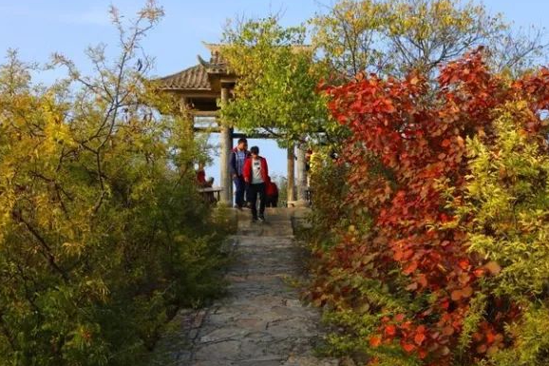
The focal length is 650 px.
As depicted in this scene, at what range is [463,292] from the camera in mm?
3344

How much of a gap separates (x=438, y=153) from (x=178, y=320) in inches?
111

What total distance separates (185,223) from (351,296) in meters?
3.64

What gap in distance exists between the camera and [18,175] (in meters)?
3.70

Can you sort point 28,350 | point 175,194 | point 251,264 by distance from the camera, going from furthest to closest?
point 251,264
point 175,194
point 28,350

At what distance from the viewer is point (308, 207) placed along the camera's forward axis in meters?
14.3

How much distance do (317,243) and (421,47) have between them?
7.48m

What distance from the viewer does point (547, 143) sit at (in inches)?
171

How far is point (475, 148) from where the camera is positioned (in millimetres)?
3375

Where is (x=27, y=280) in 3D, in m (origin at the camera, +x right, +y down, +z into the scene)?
(-1.45, 0.57, 3.77)

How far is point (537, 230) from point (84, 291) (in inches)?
98.4

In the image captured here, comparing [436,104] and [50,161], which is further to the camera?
[436,104]

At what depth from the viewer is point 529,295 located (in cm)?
329

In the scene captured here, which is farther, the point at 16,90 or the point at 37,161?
the point at 16,90

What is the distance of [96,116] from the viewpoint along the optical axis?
5919 millimetres

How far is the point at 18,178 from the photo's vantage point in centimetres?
371

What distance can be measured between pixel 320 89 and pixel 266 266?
3.67m

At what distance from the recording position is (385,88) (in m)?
4.52

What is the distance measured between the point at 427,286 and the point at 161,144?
3.34 meters

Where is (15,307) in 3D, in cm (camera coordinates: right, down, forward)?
(-149, 71, 370)

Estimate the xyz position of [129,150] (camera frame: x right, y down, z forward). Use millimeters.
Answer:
(-1225, -273, 5494)

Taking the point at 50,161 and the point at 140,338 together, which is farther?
the point at 140,338

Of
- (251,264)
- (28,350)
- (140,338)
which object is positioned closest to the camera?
(28,350)
